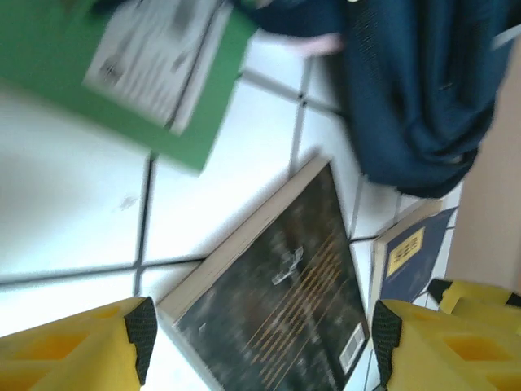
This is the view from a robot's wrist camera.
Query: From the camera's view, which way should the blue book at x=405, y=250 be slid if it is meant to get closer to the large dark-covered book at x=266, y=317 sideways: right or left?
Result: left
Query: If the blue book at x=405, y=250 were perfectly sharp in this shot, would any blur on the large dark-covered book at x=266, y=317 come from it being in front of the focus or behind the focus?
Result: in front of the focus
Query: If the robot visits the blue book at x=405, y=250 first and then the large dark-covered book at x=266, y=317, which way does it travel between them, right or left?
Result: left
